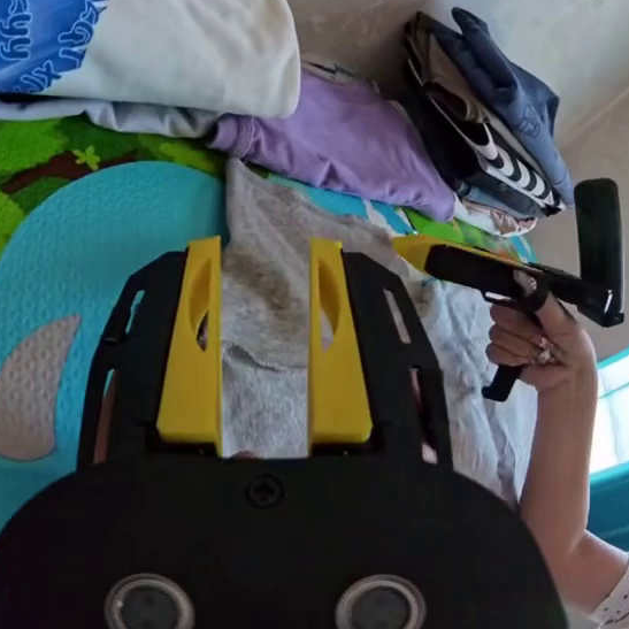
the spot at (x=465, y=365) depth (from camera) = 442 millimeters.
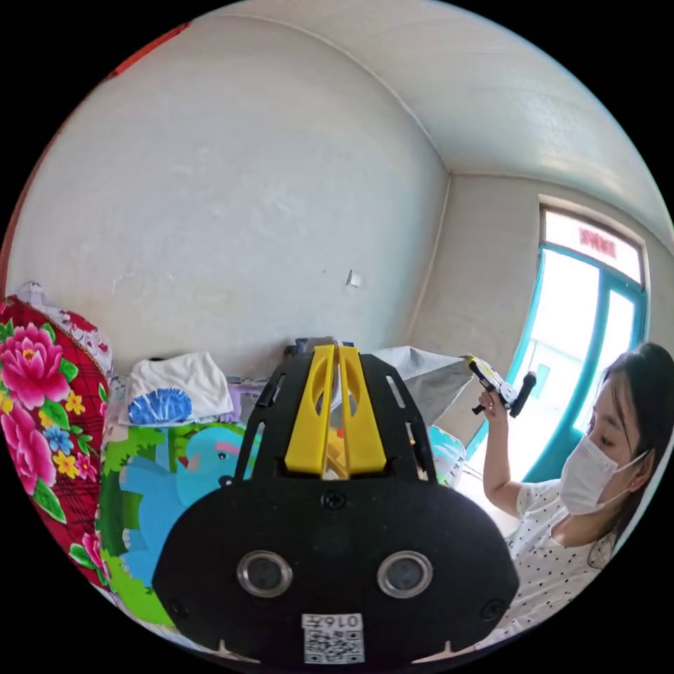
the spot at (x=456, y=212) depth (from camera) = 2122 millimeters.
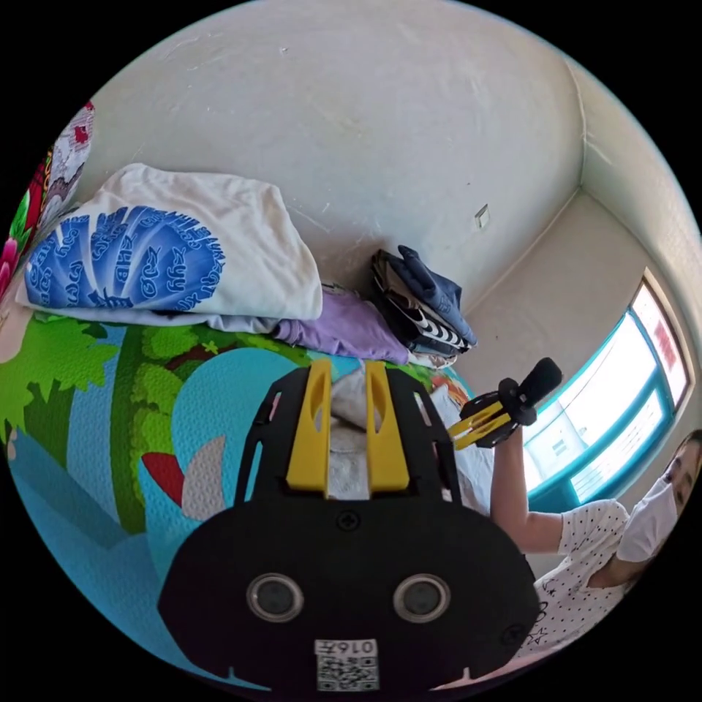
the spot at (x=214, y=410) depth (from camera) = 222 millimeters.
